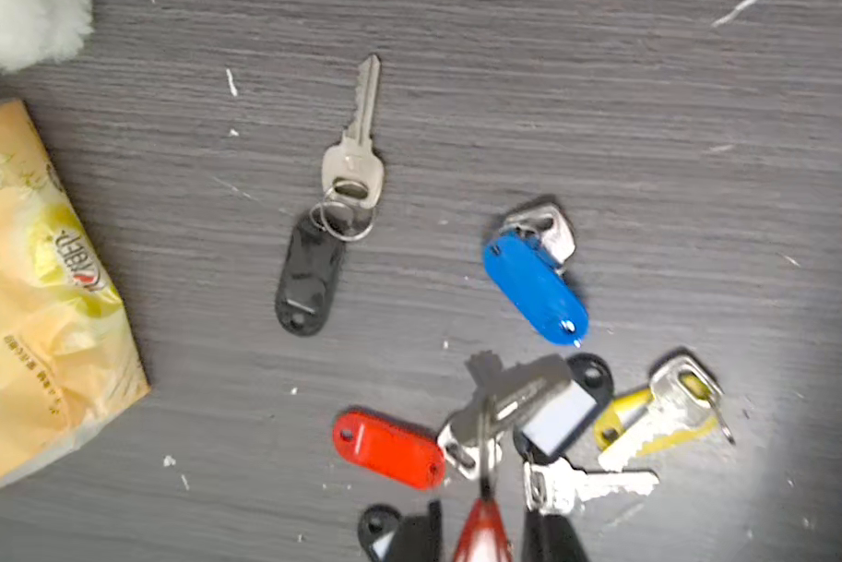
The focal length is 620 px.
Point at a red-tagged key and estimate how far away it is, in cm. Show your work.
Position in the image: (378, 445)
Edges: (333, 425), (445, 469)
Span in pixels = √((445 − 333)² + (469 − 425)²) = 120 px
Real span ≈ 4.9 cm
Depth = focal length × real span ÷ span in pixels = 620 × 4.9 ÷ 120 = 25.3 cm
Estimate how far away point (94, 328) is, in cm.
24.6
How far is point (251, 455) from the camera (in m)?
0.267
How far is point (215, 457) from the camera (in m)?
0.270
